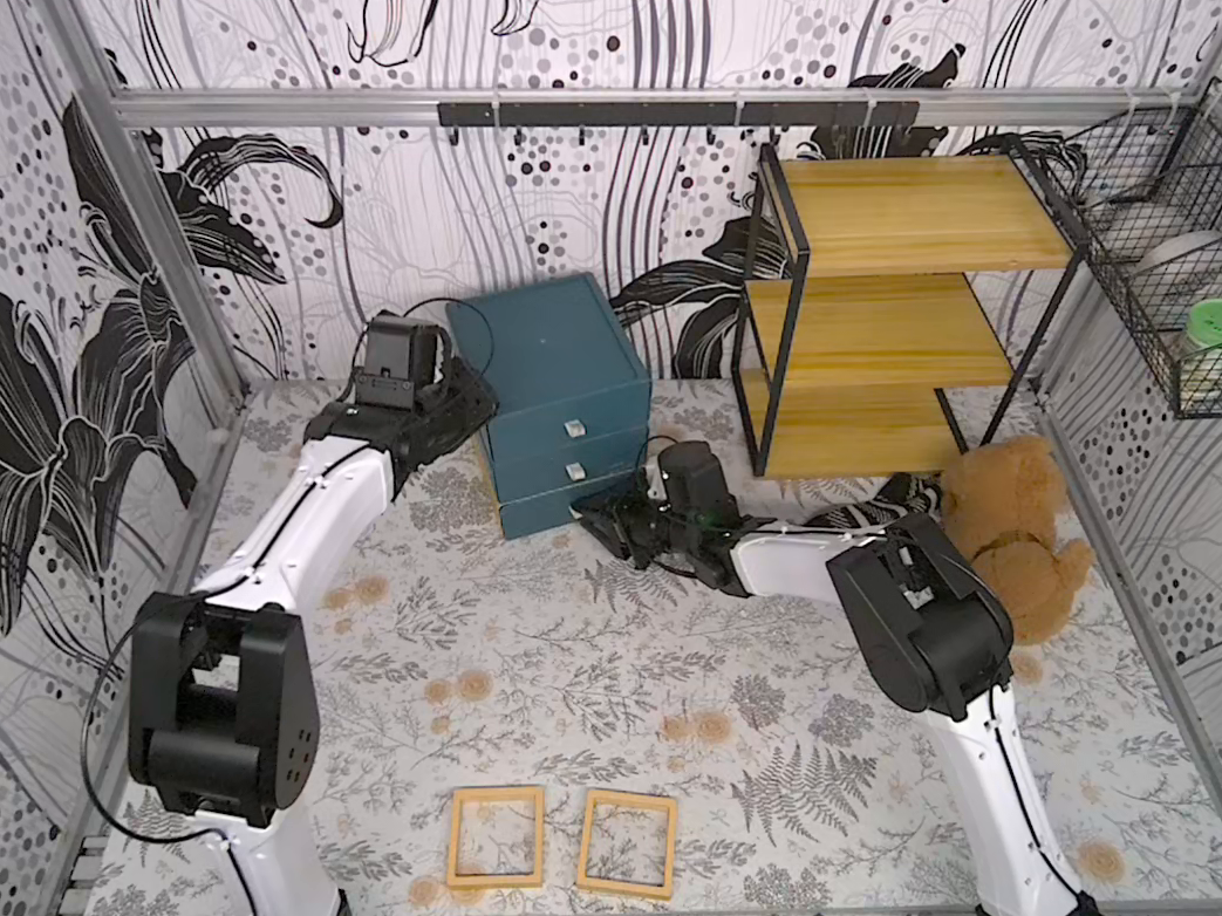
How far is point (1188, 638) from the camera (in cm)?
98.6
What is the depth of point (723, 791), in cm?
87.0
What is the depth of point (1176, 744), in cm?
89.6
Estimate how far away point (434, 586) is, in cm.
102.5
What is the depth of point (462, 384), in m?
0.820
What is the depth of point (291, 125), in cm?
97.9
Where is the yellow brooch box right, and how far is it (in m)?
(629, 840), 0.840 m
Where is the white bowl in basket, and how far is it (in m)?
(1168, 247), 0.835 m
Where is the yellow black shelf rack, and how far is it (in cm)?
(893, 310), 108.2 cm
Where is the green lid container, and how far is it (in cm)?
(1213, 322), 80.9 cm
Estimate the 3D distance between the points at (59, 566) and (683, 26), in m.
0.858
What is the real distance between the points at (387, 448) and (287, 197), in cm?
54.9
